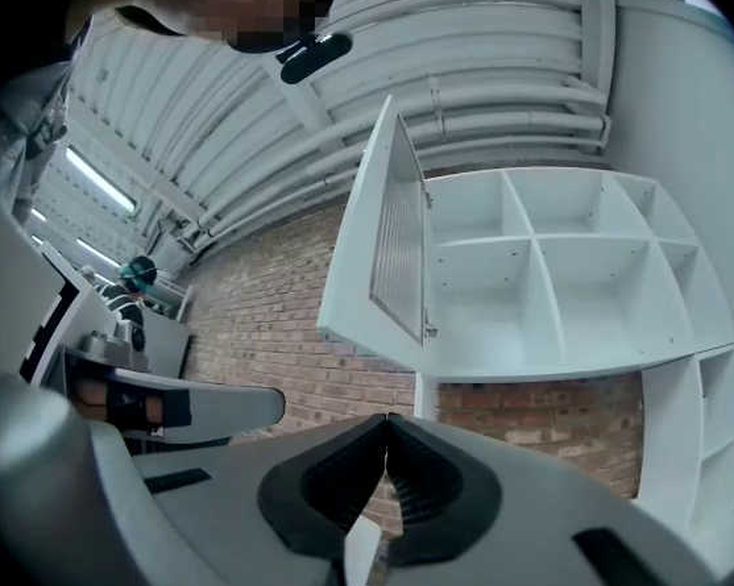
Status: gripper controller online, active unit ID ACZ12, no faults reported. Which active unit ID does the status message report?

Unit ID ACZ12

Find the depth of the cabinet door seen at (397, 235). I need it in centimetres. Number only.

29.6

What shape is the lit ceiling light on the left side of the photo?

It is a long, narrow strip.

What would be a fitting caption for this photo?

A gripper faces an open white cabinet in a room with brick walls.

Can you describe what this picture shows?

A wide-angle view past a grey gripper with black fingertips shows empty white shelves with an open door, a brick wall, a white ribbed ceiling and a person in the background.

